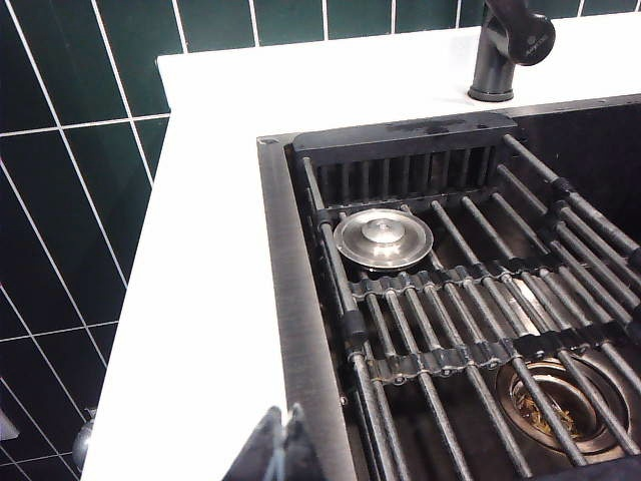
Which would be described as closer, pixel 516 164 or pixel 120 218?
pixel 516 164

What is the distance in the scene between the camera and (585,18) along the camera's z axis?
1.806ft

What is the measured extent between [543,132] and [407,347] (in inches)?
11.28

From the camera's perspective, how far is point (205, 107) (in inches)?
20.41

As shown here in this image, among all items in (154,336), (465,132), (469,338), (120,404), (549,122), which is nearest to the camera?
(120,404)

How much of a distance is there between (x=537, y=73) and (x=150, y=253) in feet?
1.675

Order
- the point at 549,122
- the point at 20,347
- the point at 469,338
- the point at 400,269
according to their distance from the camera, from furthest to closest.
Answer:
the point at 20,347
the point at 549,122
the point at 400,269
the point at 469,338

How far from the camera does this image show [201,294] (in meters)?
0.267

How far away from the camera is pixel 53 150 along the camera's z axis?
524mm

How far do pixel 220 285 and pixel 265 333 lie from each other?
5.0 cm

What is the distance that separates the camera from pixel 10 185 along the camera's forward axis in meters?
0.538

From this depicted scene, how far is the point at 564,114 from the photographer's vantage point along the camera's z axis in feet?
1.499

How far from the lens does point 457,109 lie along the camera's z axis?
18.96 inches

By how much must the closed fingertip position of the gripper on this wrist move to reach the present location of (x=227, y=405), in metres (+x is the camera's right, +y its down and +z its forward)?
(-0.036, 0.036, 0.111)

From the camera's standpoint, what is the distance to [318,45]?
0.513m

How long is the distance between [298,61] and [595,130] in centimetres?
32.4

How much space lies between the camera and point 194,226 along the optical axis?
0.324 metres

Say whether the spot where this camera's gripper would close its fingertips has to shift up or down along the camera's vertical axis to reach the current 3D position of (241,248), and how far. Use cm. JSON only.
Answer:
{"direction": "up", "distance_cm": 3.4}

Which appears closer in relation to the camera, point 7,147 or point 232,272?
point 232,272

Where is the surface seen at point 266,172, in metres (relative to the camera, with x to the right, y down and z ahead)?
(-0.052, -0.057, 0.379)

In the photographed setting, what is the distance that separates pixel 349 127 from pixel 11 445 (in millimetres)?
822

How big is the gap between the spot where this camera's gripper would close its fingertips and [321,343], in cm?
13.6

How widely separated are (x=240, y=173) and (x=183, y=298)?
0.152 metres

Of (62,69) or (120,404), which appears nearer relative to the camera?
(120,404)

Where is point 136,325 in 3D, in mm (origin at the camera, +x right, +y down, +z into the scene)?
(-105, 45, 249)

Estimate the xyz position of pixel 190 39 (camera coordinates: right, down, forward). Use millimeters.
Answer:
(-148, -216, 488)

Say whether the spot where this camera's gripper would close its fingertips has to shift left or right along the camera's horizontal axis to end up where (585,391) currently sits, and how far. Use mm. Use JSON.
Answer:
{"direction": "right", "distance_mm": 168}
